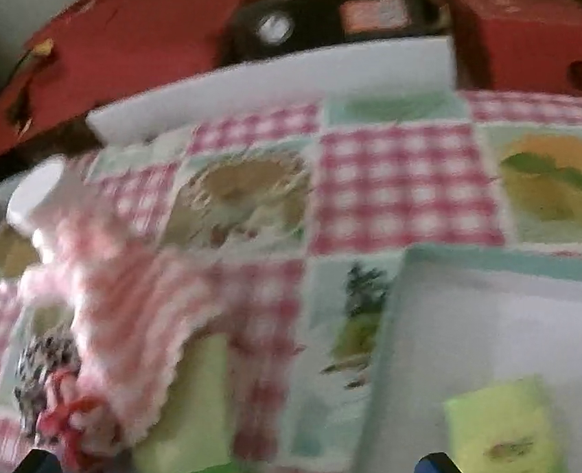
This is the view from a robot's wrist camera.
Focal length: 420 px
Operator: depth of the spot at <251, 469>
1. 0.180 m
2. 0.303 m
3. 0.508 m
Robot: 1. 0.180 m
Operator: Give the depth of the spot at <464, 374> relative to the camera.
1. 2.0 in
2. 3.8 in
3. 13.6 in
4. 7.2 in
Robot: 4. 7.2 in
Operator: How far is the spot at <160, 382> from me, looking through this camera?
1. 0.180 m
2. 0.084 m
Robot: 1. 0.180 m
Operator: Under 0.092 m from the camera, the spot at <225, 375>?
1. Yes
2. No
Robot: 2. No
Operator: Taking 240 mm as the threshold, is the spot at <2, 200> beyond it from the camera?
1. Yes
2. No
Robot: 1. Yes
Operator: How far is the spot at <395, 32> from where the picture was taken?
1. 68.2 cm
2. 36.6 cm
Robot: 2. 36.6 cm
